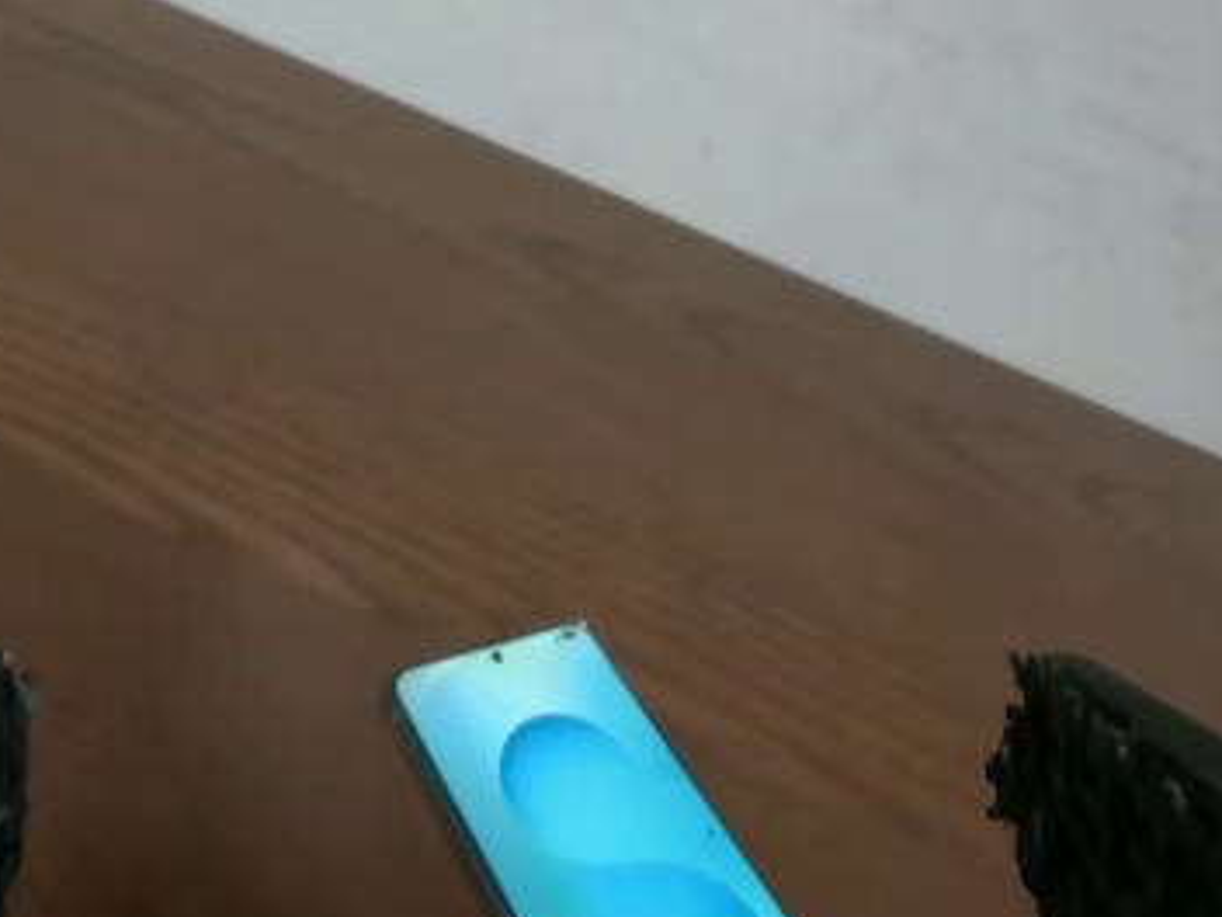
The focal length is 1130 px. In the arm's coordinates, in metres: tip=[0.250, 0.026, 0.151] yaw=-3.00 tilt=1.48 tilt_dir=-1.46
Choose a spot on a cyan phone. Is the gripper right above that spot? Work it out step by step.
Cyan phone: at (598, 849)
Where the gripper would land: below the picture
Gap right in the picture ~ 0.081 m
Gap up in the picture ~ 0.102 m
Picture right, in the arm's axes = (cos(yaw), sin(yaw)) = (cos(-3.00), sin(-3.00)) = (-0.990, -0.141)
Picture up, in the arm's axes = (-sin(yaw), cos(yaw)) = (0.141, -0.990)
Move = gap right * picture right + gap up * picture up = 0.081 * (-0.990, -0.141) + 0.102 * (0.141, -0.990) = (-0.066, -0.112) m
Goal = tip + move = (0.250, 0.026) + (-0.066, -0.112) = (0.184, -0.086) m
Length of the move = sqrt((-0.066)**2 + (-0.112)**2) = 0.130 m
Lined up (within 0.02 m)? 0.130 >= 0.02, so no
